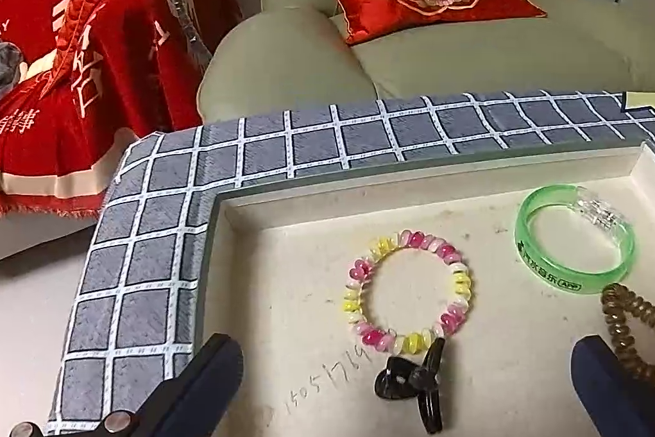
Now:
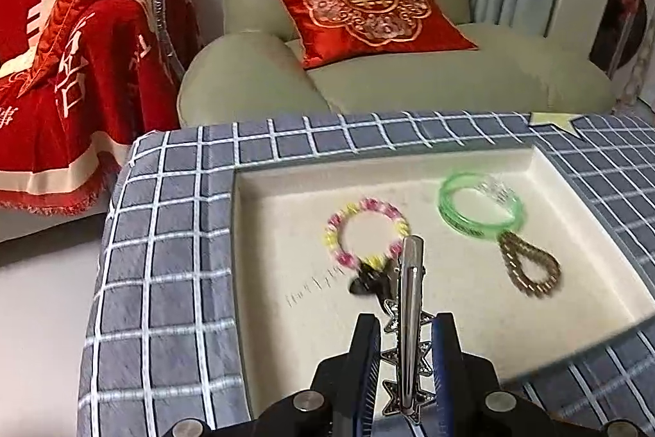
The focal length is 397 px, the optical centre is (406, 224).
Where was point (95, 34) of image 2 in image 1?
[106, 27]
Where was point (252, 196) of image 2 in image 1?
[247, 229]
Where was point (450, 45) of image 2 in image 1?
[515, 12]
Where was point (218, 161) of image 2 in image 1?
[216, 173]
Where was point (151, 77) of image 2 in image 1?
[173, 65]
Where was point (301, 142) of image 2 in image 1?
[325, 141]
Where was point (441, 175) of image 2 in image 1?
[519, 188]
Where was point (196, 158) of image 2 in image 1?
[189, 170]
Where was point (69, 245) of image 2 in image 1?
hidden
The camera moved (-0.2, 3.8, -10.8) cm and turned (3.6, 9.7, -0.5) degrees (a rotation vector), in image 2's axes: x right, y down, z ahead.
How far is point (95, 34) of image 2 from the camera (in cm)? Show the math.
In image 1: (106, 27)
Lens distortion: too large to triangulate
Depth: about 50.1 cm
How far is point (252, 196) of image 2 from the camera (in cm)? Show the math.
In image 1: (247, 229)
Lens distortion: too large to triangulate
Depth: about 31.2 cm
